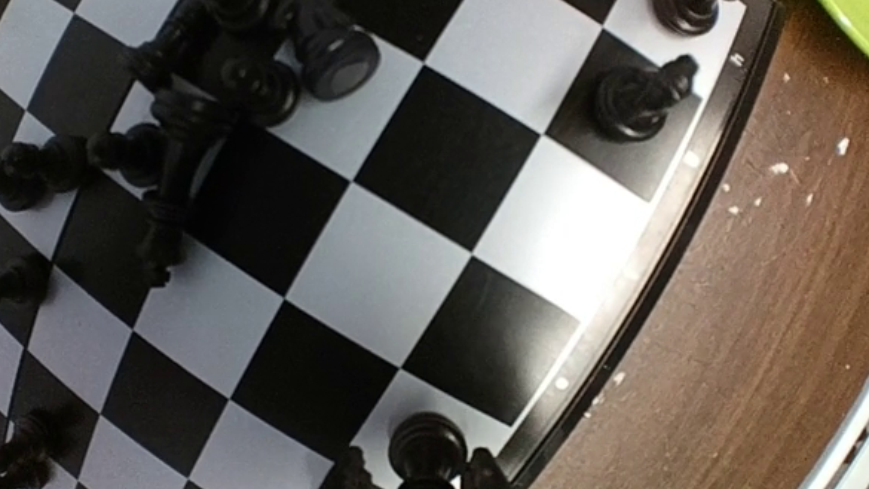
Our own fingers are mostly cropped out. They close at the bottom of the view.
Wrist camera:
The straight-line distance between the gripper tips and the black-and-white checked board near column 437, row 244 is 2 inches.
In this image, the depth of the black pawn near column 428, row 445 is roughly 4 inches.
